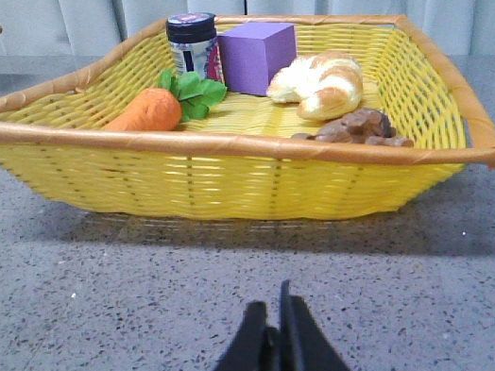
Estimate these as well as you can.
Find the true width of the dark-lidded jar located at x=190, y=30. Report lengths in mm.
About 45 millimeters
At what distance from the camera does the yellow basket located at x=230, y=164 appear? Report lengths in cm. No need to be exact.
About 24 centimeters
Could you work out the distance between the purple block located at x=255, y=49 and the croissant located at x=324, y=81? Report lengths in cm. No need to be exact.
About 10 centimeters
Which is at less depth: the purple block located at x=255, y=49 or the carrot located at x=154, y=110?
The carrot
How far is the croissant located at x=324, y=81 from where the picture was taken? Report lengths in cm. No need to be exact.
About 42 centimeters
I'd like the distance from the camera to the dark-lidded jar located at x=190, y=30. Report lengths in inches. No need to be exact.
About 17 inches
